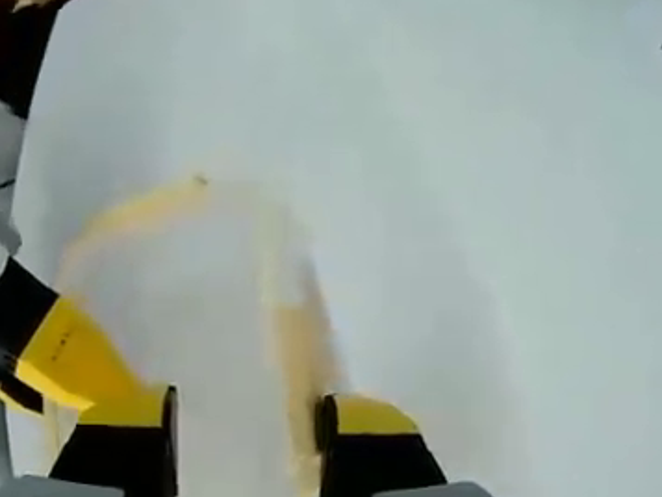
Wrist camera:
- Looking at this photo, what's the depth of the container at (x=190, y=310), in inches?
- Estimated at 8.6 inches.
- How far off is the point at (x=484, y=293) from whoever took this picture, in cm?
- 19.0 centimetres from the camera.
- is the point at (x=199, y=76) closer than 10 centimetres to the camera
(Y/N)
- N
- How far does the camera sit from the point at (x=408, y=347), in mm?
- I'd estimate 189 millimetres.
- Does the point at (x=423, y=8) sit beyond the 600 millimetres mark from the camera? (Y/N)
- N
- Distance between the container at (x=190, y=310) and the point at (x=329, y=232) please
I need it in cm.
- About 9.3 centimetres, straight-line.
